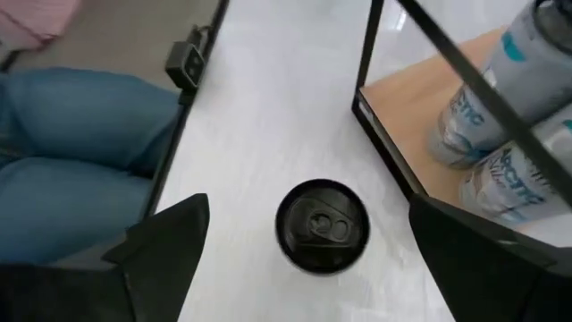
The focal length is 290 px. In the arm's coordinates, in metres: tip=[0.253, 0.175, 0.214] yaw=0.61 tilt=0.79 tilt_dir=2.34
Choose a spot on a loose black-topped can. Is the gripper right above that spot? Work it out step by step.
Loose black-topped can: at (323, 226)
Where the gripper would land: (322, 238)
Gap right in the image ≈ 0.000 m
Gap up in the image ≈ 0.006 m
Image right, in the arm's axes = (cos(yaw), sin(yaw)) = (cos(0.61), sin(0.61)) = (0.820, 0.573)
Image up, in the arm's axes = (-sin(yaw), cos(yaw)) = (-0.573, 0.820)
Move = gap right × image right + gap up × image up = 0.000 × (0.820, 0.573) + 0.006 × (-0.573, 0.820) = (-0.003, 0.005) m
Target = tip + move = (0.253, 0.175) + (-0.003, 0.005) = (0.250, 0.180) m
Length of the move = √((-0.003)² + 0.005²) = 0.006 m
Lined up (within 0.02 m)? 0.006 < 0.02, so yes
